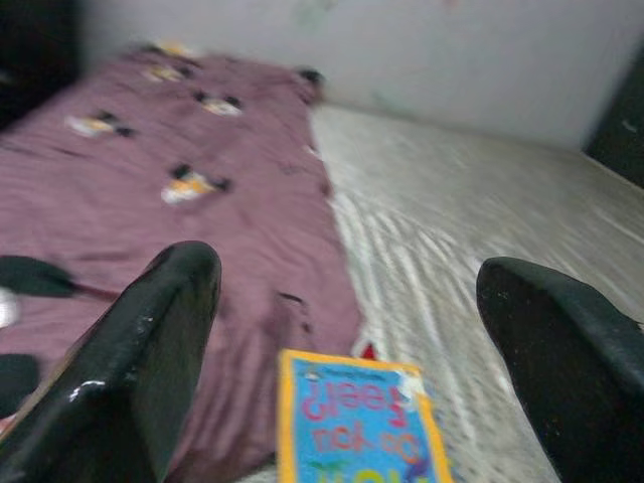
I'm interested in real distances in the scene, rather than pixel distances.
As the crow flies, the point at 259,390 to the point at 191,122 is 761 millimetres.
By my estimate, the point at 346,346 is 473 millimetres from the camera.
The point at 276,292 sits 451 millimetres from the camera.
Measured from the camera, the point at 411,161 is 1129 millimetres away.
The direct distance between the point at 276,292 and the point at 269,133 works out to 646 millimetres.
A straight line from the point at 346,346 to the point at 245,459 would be 172 millimetres long.
